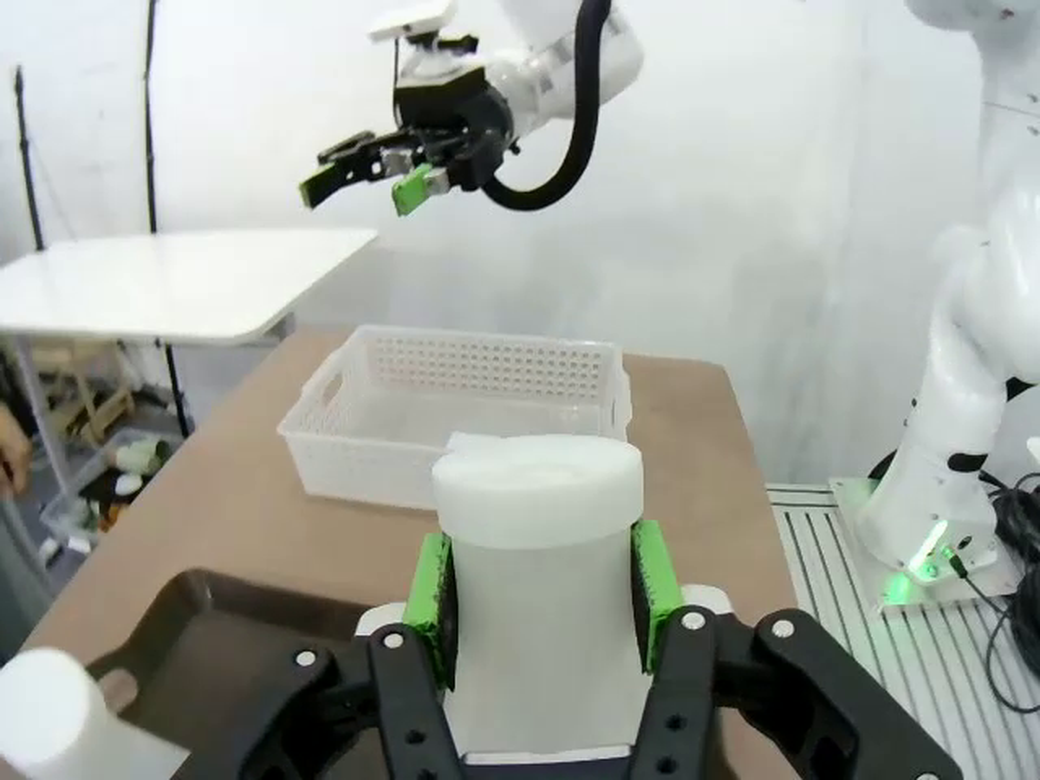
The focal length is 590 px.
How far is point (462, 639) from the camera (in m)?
0.129
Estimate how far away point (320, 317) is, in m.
1.706
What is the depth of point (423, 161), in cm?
39.6
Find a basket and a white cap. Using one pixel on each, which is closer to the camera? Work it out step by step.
Basket: at (507, 390), depth ≈ 64.0 cm
White cap: at (525, 491), depth ≈ 11.5 cm
Comparison: 11.5 < 64.0
Closer to the camera: white cap
